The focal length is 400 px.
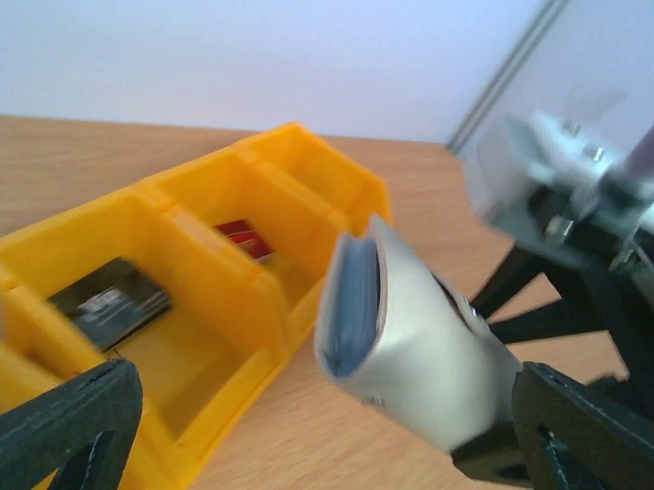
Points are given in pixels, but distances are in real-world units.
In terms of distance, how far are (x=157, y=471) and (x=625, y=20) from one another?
86.0cm

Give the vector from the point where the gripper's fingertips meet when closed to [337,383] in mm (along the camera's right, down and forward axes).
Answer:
(4, 9, 26)

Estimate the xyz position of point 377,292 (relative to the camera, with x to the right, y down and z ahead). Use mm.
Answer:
(18, 17, 133)

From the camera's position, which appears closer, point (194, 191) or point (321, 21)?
point (194, 191)

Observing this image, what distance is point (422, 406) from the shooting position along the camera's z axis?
13.3cm

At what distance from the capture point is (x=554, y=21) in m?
0.714

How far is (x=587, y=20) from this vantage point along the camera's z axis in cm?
67.8

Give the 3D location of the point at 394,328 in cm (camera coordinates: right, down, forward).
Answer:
(2.1, 2.6, 12.0)

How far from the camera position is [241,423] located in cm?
29.5

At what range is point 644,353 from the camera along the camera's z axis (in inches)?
4.49

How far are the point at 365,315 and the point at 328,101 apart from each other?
56.2 cm

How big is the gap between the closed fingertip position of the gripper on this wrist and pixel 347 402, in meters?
0.269

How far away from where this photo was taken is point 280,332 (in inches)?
11.82

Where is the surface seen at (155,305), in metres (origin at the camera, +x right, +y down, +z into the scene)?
(-0.134, 0.051, 0.318)

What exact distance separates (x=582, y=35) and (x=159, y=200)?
75.9 cm

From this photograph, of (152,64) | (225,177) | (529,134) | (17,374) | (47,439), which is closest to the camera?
(47,439)

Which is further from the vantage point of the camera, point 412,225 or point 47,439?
point 412,225

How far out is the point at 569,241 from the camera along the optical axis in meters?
0.113

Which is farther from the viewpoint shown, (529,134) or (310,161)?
(310,161)

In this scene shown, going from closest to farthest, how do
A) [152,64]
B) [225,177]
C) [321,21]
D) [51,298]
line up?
[51,298], [225,177], [152,64], [321,21]

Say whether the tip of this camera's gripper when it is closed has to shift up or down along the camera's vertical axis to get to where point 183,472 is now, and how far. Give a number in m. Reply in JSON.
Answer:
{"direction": "down", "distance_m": 0.098}

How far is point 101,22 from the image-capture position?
15.85 inches

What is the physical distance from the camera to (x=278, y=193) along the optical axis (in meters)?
0.394

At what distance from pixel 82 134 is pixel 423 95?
561 mm

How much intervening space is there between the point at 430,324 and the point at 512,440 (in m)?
0.051

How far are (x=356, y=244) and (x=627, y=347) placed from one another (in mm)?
92

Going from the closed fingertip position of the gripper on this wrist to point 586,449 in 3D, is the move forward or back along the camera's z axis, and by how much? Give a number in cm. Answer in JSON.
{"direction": "back", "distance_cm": 2.7}
